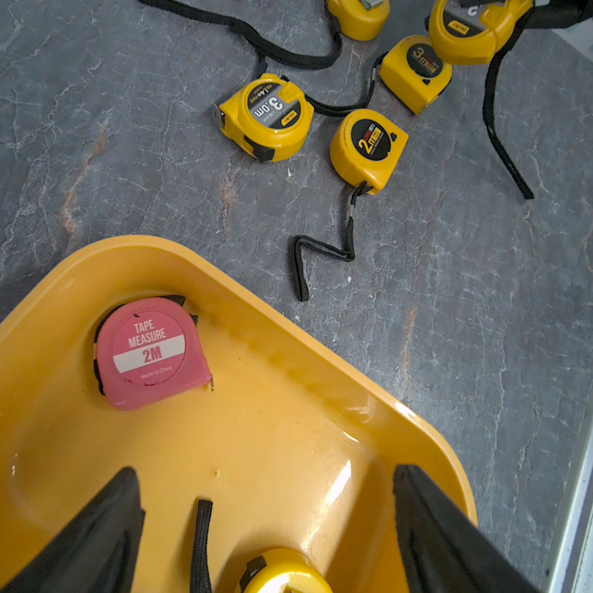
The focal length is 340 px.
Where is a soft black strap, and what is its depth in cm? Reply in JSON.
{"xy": [307, 62], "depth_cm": 30.3}
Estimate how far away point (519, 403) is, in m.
0.269
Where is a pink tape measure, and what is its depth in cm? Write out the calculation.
Pixel: (148, 359)
Endpoints: (94, 368), (197, 335)
Apparent size = √((197 - 94)² + (368 - 335)²) = 108 px
Actual size ≈ 6.0 cm
Depth = focal length × actual size / apparent size = 340 × 6.0 / 108 = 18.9 cm
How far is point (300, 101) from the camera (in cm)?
25.9
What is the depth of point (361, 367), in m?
0.250
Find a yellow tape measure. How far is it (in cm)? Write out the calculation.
Pixel: (416, 75)
Endpoints: (393, 47), (438, 96)
Apparent size = √((438 - 393)² + (96 - 47)²) = 67 px
Actual size ≈ 5.8 cm
Depth = focal length × actual size / apparent size = 340 × 5.8 / 67 = 29.4 cm
